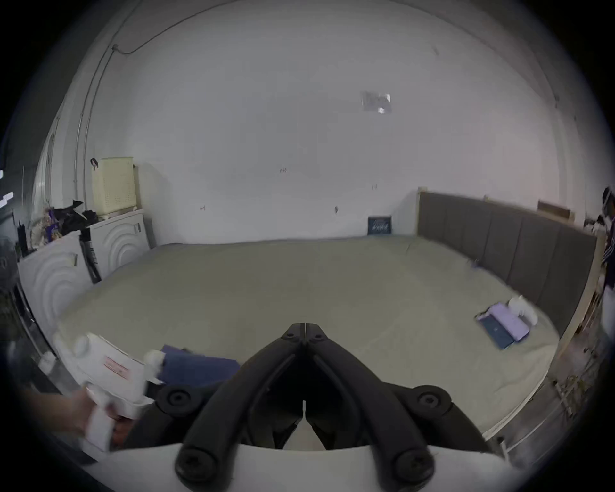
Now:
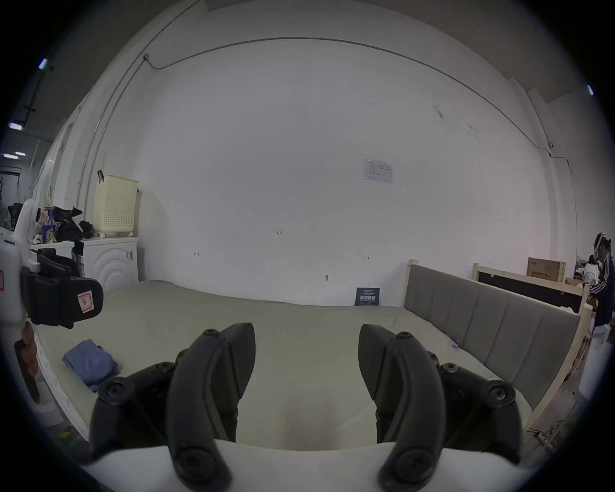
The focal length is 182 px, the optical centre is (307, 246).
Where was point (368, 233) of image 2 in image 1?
[373, 162]
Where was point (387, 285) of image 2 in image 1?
[398, 213]
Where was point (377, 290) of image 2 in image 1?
[388, 219]
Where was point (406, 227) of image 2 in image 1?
[411, 156]
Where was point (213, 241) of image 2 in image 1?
[217, 192]
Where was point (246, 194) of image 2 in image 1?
[244, 139]
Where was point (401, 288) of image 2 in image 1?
[412, 217]
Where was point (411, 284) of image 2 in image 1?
[422, 211]
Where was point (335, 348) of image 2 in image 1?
[352, 270]
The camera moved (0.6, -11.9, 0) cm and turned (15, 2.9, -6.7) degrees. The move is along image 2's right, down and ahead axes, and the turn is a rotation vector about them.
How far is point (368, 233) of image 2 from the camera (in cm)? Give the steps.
Match in image 1: (373, 162)
Lens distortion: too large to triangulate
Estimated depth ≈ 120.4 cm
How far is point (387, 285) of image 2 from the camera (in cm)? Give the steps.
Match in image 1: (398, 213)
Lens distortion: too large to triangulate
Estimated depth ≈ 121.7 cm
